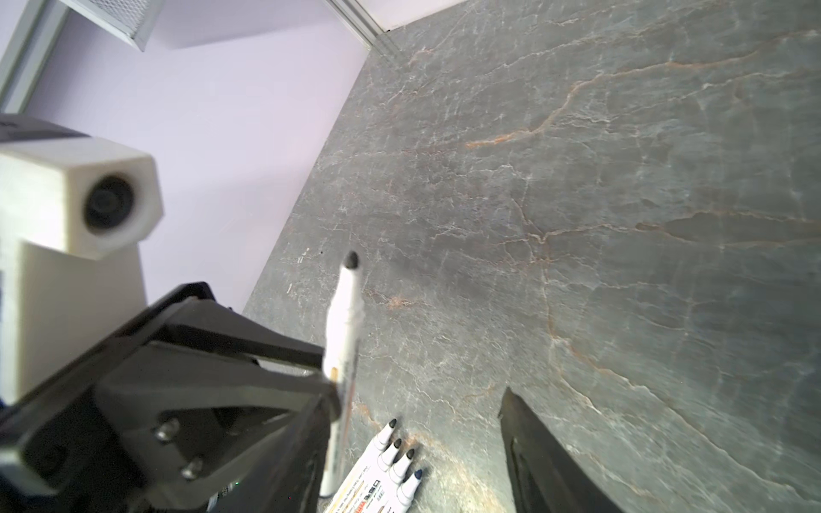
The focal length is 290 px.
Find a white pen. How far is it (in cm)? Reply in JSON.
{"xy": [346, 311], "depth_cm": 10.3}
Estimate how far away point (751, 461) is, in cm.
11.7
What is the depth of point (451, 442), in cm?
20.6
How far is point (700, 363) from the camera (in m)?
0.14
